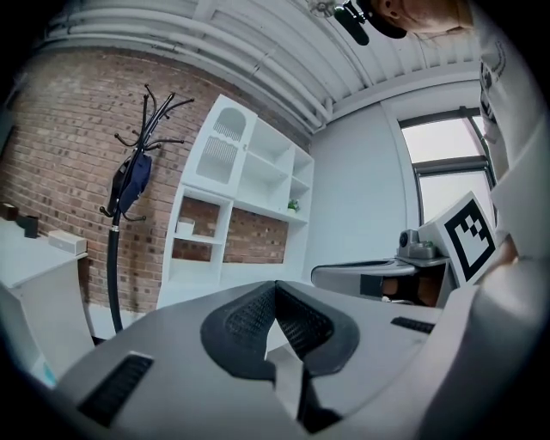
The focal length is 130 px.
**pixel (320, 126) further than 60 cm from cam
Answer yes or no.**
Yes.

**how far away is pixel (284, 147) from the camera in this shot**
114.6 cm.

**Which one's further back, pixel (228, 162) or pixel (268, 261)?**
Pixel (268, 261).

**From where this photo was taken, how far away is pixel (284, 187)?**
107.2 cm.

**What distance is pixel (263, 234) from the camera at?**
125.2 cm.

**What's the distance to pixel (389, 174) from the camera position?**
96.6 cm.

